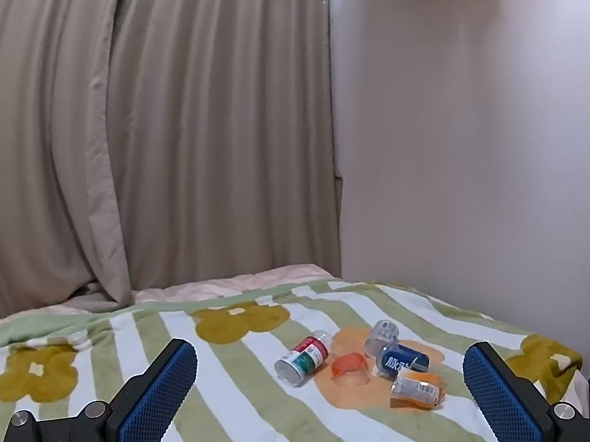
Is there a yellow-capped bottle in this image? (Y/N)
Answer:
N
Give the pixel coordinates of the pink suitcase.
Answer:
No pink suitcase in view, so I can't say.
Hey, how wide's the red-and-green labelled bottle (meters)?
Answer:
About 0.063 metres.
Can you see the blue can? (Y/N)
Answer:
Y
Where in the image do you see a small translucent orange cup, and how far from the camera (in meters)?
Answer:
column 349, row 364, 0.607 metres
